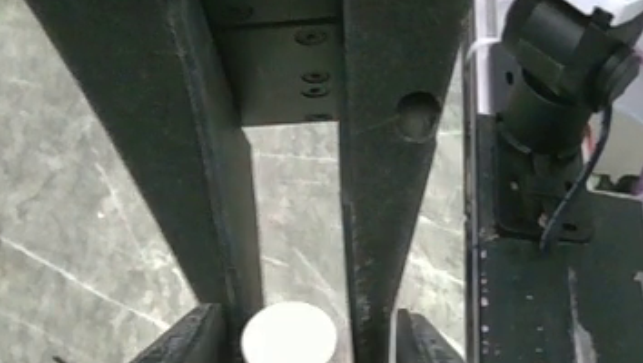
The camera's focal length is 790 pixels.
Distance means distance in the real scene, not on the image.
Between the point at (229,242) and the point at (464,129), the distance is 19.3 in.
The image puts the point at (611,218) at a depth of 22.4 in.
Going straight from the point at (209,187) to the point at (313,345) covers 1.3 in.
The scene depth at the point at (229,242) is 5.8 in.
